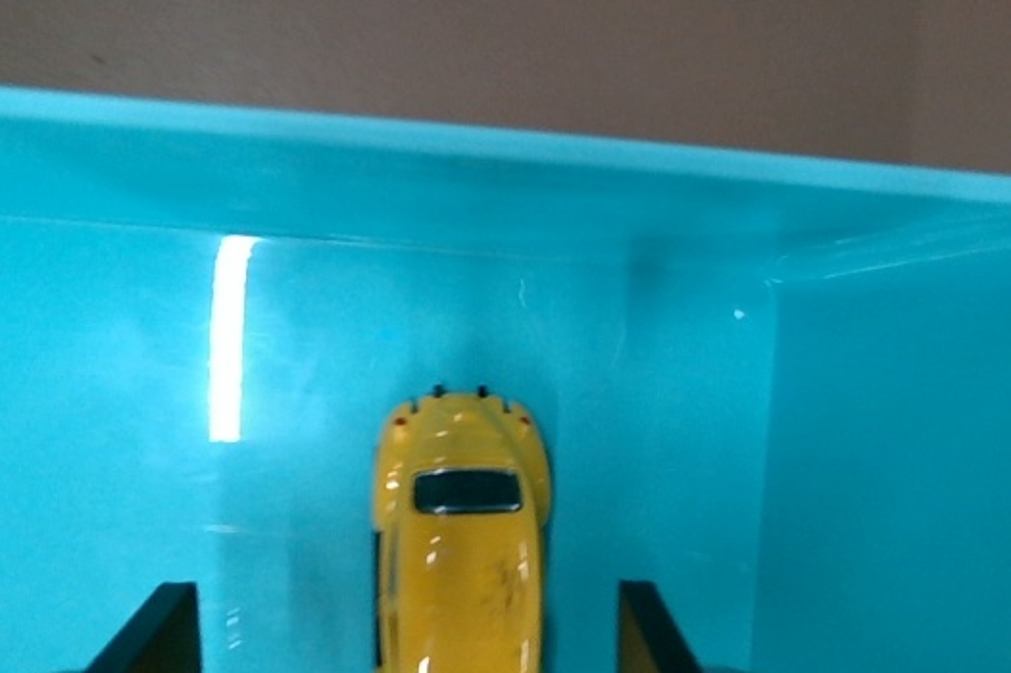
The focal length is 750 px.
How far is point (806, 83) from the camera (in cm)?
21.6
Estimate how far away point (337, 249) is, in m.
0.203
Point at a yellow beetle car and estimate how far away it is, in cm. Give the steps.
Position in the image: (460, 587)
Opposite edges: (376, 578), (542, 579)
Apparent span = sqrt((542 - 376)^2 + (579 - 578)^2) = 166 px
Real span ≈ 4.0 cm
Distance from the camera = focal length * real span / apparent span = 750 * 4.0 / 166 = 18.1 cm
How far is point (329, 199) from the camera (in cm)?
15.0
